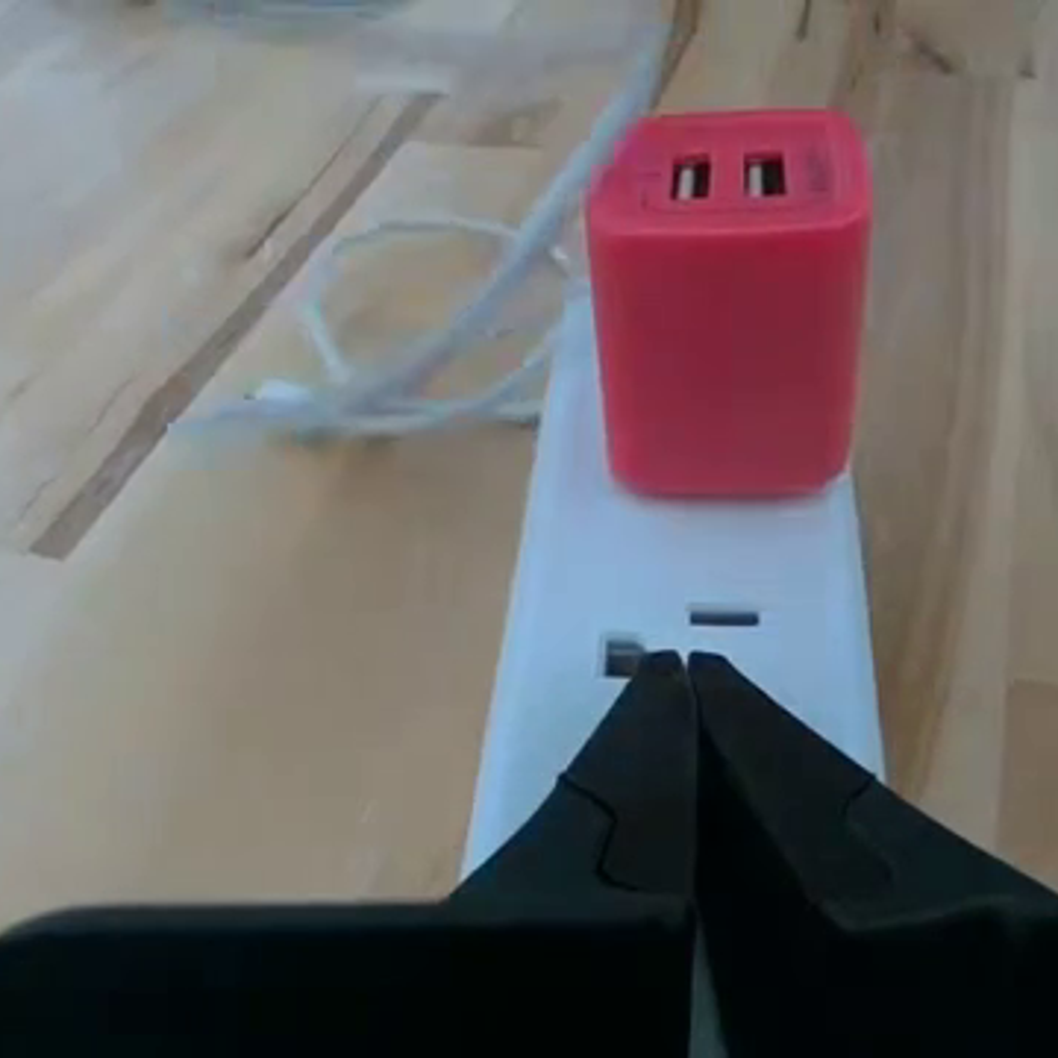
I need the width of the red charger. Answer in m. Number only.
0.030
Estimate the actual length of the red charger. Answer in m. Number only.
0.047
Where along the depth axis is the red charger, counting from the camera, in m? Number only.
0.106
